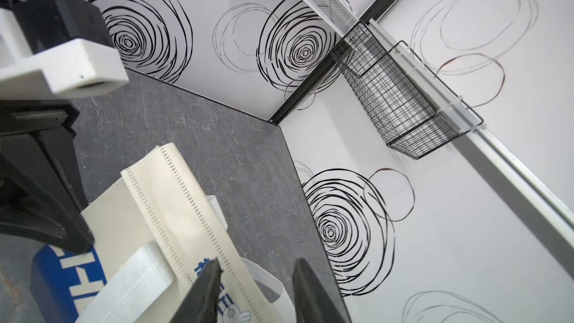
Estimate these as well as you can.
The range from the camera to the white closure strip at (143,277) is 11.8 centimeters.
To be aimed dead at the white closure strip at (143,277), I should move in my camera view down.
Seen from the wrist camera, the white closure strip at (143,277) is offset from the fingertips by 6.2 centimeters left.
